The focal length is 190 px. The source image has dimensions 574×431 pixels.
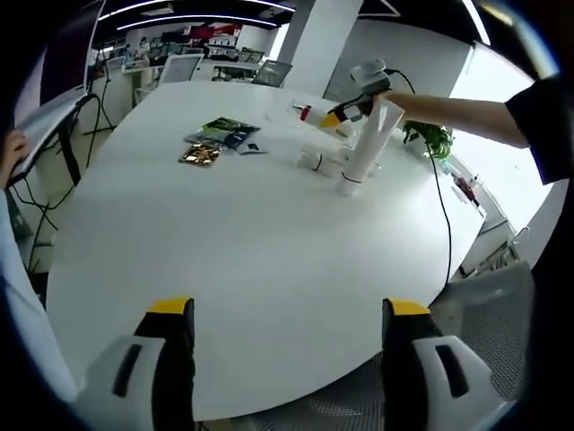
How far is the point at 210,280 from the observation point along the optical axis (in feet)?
0.56

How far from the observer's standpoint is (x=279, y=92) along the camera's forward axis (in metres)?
0.85

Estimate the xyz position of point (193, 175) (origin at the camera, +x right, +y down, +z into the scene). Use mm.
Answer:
(-151, -62, 261)

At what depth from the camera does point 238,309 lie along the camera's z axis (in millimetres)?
161

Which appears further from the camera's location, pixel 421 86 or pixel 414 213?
pixel 421 86

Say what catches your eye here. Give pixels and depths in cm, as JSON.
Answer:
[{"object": "white tube", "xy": [367, 144], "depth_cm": 26.9}, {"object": "round white table", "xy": [269, 260], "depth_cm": 20.8}]

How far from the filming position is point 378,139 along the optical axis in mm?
260

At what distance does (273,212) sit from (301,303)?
0.13 m

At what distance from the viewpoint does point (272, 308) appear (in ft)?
0.56

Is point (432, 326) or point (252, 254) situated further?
point (252, 254)

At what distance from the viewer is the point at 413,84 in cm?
179.9

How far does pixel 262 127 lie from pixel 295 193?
0.25m

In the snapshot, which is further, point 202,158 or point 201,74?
point 201,74

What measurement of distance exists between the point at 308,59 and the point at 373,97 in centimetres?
272.5

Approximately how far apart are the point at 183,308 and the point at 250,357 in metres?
0.09

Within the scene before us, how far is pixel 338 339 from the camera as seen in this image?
16.4cm

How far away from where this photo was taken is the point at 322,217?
0.28 metres

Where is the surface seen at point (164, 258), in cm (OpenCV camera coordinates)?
(-13.6, 4.6, 16.8)
